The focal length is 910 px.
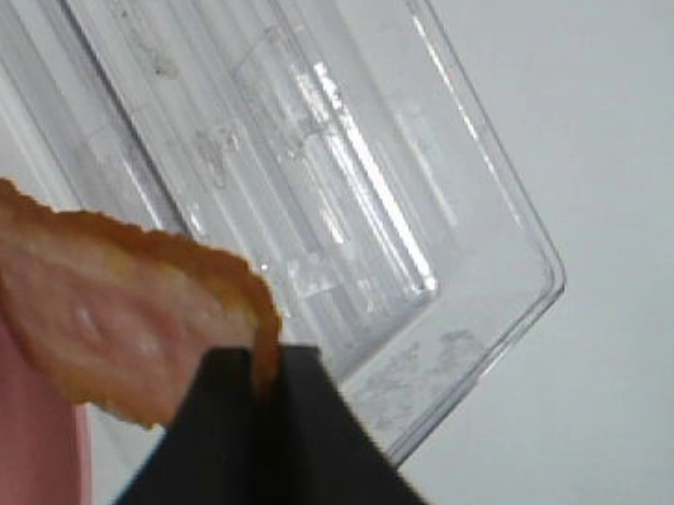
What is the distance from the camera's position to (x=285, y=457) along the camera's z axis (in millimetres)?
94

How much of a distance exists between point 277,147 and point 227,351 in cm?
21.2

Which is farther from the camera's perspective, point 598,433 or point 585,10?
point 585,10

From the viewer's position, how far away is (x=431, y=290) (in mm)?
360

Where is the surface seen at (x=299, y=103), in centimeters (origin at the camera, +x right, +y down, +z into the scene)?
(-1.3, -5.5, 33.3)

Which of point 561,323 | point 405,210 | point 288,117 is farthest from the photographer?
point 561,323

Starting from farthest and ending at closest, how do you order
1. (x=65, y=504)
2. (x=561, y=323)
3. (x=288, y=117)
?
1. (x=561, y=323)
2. (x=288, y=117)
3. (x=65, y=504)

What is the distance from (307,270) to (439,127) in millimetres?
74

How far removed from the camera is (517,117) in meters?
0.421

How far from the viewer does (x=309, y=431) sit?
0.312ft

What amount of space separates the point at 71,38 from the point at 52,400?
0.294 feet

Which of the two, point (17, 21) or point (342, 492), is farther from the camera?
point (17, 21)

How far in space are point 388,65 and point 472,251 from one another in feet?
0.265

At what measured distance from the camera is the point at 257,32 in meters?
0.325

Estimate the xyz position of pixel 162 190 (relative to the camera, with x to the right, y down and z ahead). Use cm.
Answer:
(-4.4, -1.6, 22.7)

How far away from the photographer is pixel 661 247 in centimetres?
47.8

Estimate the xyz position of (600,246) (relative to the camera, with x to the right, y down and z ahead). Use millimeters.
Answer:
(122, -4, 444)

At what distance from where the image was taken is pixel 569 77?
45.4cm

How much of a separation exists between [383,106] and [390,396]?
120mm

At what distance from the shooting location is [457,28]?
40.5 centimetres

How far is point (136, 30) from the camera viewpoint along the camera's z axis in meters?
0.291

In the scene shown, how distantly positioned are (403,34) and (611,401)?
0.657 feet
